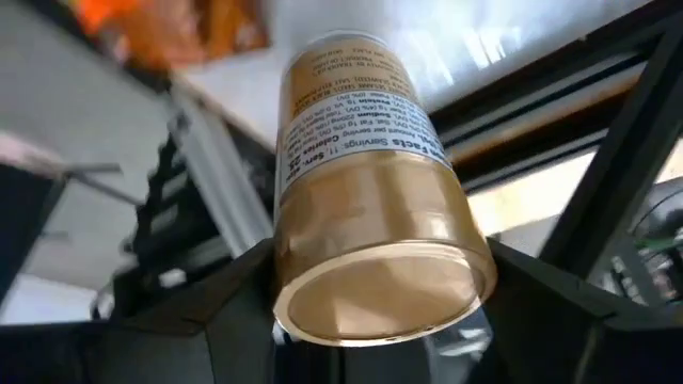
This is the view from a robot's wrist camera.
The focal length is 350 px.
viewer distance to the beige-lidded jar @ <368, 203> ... 0.087 meters.
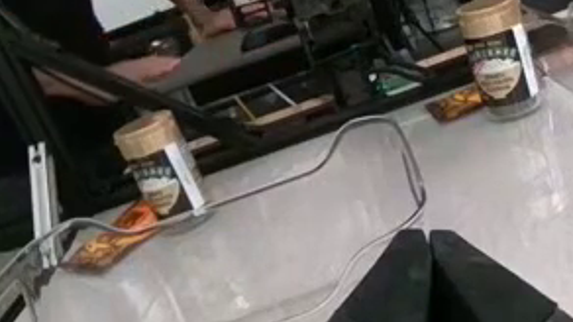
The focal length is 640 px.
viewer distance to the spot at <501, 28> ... 0.566 meters.
